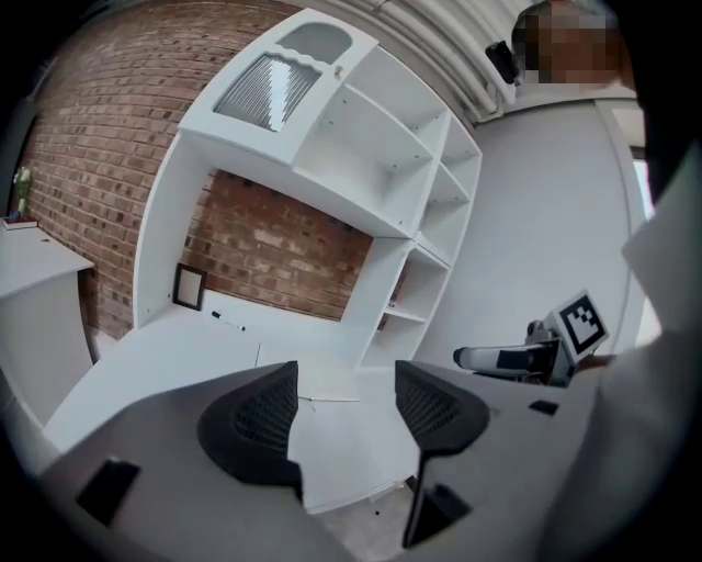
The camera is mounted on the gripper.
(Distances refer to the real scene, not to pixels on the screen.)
straight-line distance the spot at pixel (418, 166) to the spot at pixel (295, 325) ... 82.8 centimeters.
closest to lens, the spot at pixel (327, 384) or the spot at pixel (418, 166) ... The spot at pixel (327, 384).
the spot at pixel (338, 418) depth estimate ... 35.0 centimeters.
